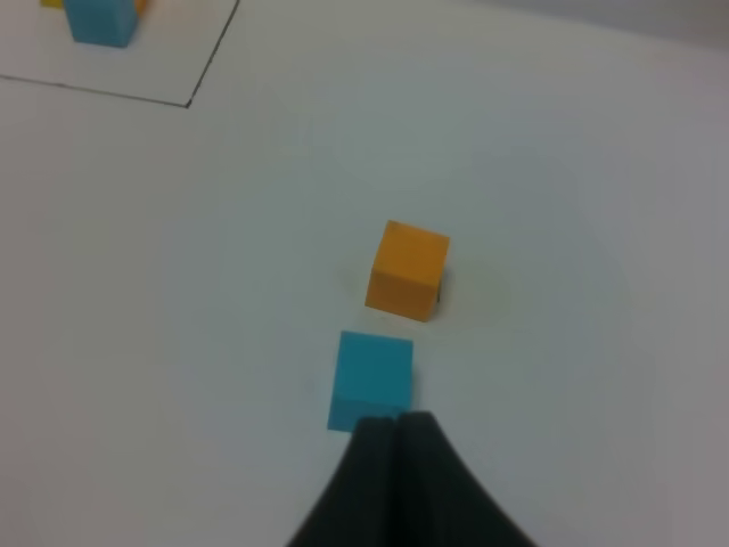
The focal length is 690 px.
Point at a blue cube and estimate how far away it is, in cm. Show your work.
Position in the image: (373, 381)
Endpoints: (335, 380), (412, 390)
Size in pixels = √((412 - 335)² + (390 - 380)²) = 78 px
Physical size ≈ 4.0 cm
Distance = focal length × physical size / size in pixels = 690 × 4.0 / 78 = 35.4 cm
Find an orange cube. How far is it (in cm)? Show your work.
Position in the image: (408, 267)
Endpoints: (396, 314), (420, 229)
Size in pixels = √((420 - 396)² + (314 - 229)²) = 88 px
Physical size ≈ 5.4 cm
Distance = focal length × physical size / size in pixels = 690 × 5.4 / 88 = 42.3 cm
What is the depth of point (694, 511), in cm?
37.4
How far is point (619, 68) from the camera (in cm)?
62.0
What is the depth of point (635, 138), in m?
0.563
